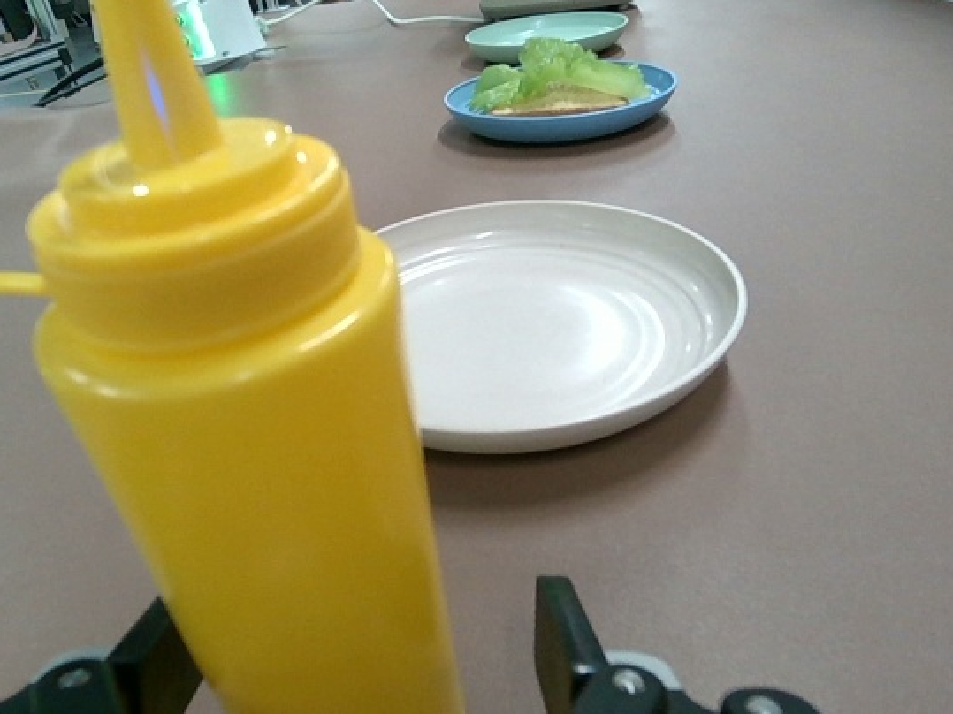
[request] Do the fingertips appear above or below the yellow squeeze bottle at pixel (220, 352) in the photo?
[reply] Below.
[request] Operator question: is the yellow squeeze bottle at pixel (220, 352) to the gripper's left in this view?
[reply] Yes.
